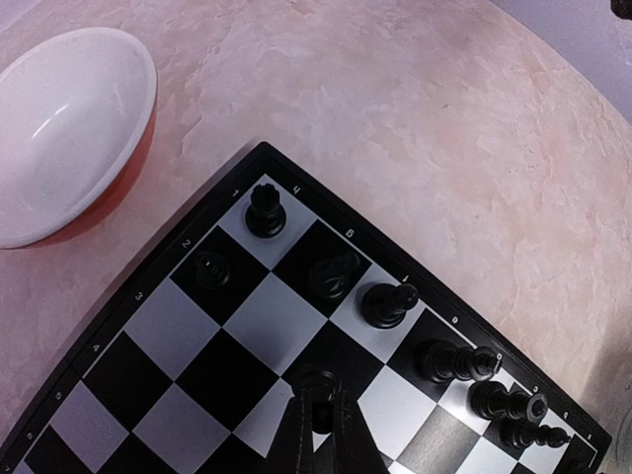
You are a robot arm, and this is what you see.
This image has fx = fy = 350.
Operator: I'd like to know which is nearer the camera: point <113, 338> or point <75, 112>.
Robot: point <113, 338>
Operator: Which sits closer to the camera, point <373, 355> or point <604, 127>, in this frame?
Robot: point <373, 355>
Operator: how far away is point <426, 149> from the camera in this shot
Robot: 0.196 m
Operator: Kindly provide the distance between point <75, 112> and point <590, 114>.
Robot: 0.401 m
